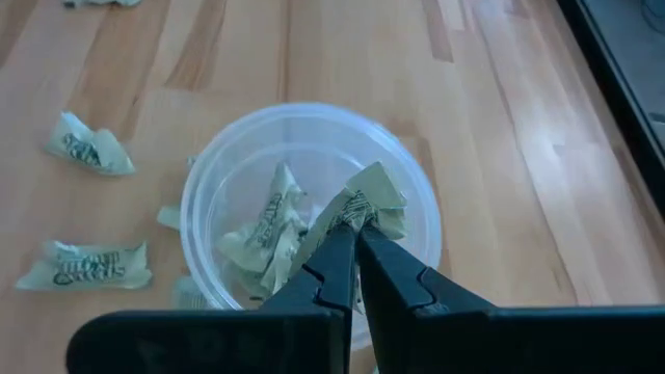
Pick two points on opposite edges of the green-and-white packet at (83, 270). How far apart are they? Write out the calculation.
Physical size ~ 2.2 cm
Edges: (83, 246), (83, 289)
Size in pixels = 289 - 246 = 43 px
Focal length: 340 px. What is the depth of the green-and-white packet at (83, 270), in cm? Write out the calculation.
Depth = focal length * physical size / size in pixels = 340 * 2.2 / 43 = 17.4 cm
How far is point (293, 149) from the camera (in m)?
0.17
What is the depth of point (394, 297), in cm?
6.7
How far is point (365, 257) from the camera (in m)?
0.09
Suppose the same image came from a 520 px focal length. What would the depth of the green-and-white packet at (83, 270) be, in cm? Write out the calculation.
Depth = focal length * physical size / size in pixels = 520 * 2.2 / 43 = 26.6 cm
